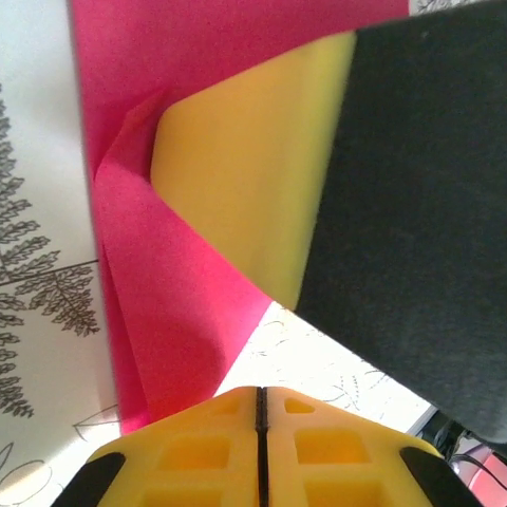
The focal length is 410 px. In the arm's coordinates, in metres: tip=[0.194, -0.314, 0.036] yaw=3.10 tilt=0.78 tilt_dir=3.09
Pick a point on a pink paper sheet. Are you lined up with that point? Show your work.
Pink paper sheet: pixel (183, 312)
Going straight down, the gripper lands at: (204, 361)
Offset right in the picture ≈ -0.005 m
Offset up in the picture ≈ 0.018 m
Picture right, in the arm's axes = (cos(yaw), sin(yaw)) = (cos(3.10), sin(3.10)) = (-0.999, 0.042)
Picture up, in the arm's axes = (-sin(yaw), cos(yaw)) = (-0.042, -0.999)
Move = offset right × picture right + offset up × picture up = -0.005 × (-0.999, 0.042) + 0.018 × (-0.042, -0.999) = (0.004, -0.018) m
Goal = tip + move = (0.194, -0.314) + (0.004, -0.018) = (0.198, -0.332) m
Length of the move = √(0.004² + (-0.018)²) = 0.018 m
Lined up (within 0.02 m)? 0.018 < 0.02, so yes
